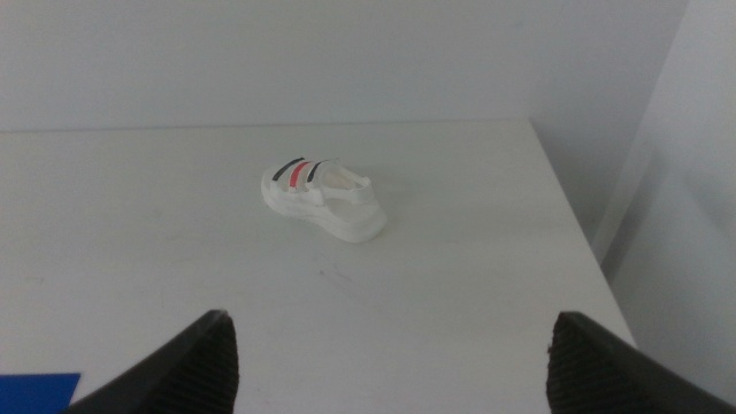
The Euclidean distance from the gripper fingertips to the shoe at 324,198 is 33.8 cm.
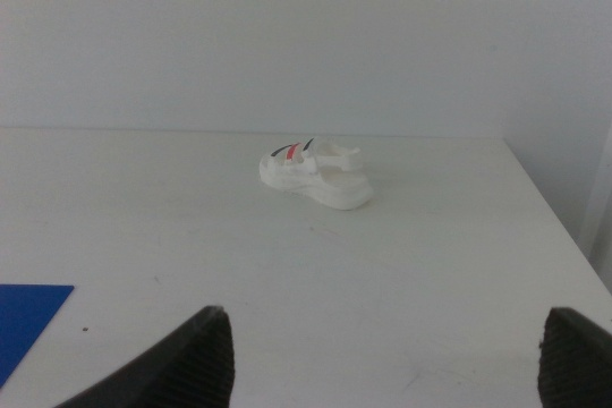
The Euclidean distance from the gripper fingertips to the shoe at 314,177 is 37.1 cm.
